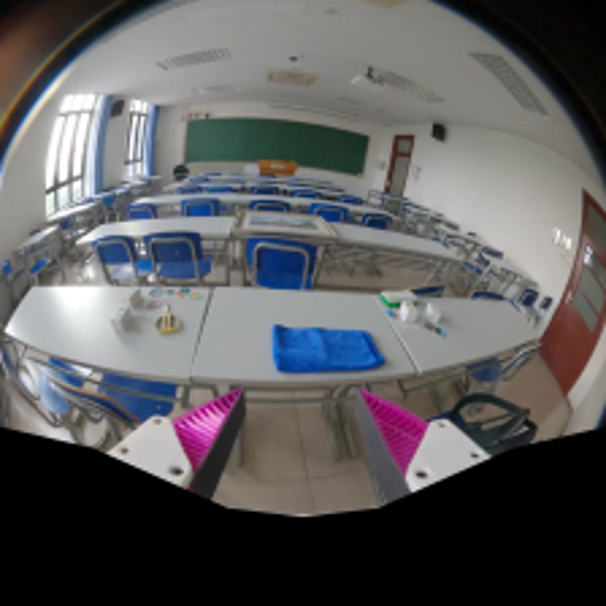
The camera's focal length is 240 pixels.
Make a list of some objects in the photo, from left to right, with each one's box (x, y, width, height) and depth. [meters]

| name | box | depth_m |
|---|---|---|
| blue chair | [92, 235, 60, 49] | 1.136 |
| blue chair | [127, 206, 30, 13] | 1.746 |
| blue chair | [143, 233, 71, 51] | 1.252 |
| blue chair | [181, 197, 38, 19] | 2.020 |
| green chalkboard | [187, 119, 181, 54] | 5.964 |
| blue chair | [246, 238, 71, 51] | 1.301 |
| orange wooden podium | [257, 160, 41, 16] | 5.125 |
| blue towel | [273, 325, 111, 48] | 0.608 |
| blue chair | [308, 203, 41, 19] | 2.211 |
| blue chair | [363, 214, 29, 16] | 2.250 |
| brown door | [384, 135, 30, 60] | 5.313 |
| blue chair | [411, 284, 35, 14] | 1.034 |
| black wall speaker | [433, 124, 13, 17] | 3.584 |

